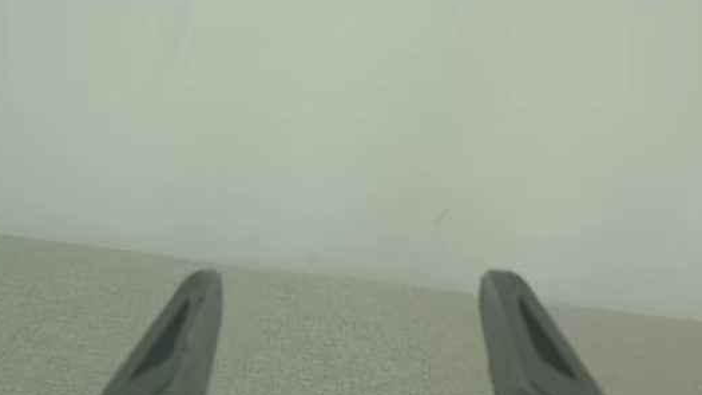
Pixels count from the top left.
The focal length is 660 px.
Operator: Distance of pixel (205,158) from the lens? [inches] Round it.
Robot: about 23 in
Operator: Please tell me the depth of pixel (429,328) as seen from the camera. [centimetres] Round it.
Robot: about 41 cm
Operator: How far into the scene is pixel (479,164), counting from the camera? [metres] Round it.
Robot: about 0.61 m
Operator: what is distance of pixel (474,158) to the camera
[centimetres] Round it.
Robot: about 61 cm
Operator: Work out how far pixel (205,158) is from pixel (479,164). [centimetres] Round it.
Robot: about 25 cm
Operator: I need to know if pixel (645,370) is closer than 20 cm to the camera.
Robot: no
